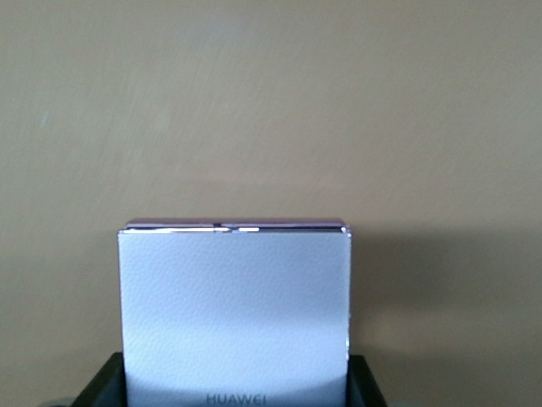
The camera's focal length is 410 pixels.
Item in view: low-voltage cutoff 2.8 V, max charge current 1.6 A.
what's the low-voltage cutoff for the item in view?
The low-voltage cutoff is 2.8 V.

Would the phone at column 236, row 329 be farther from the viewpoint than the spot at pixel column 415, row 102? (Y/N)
N.

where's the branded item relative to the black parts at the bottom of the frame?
The pale Huawei device is between the two black gripper fingers.

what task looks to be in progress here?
Gripping a Huawei device

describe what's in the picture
A pale, leather-textured Huawei device that looks like a folded phone sits between black gripper fingers against a plain beige surface.

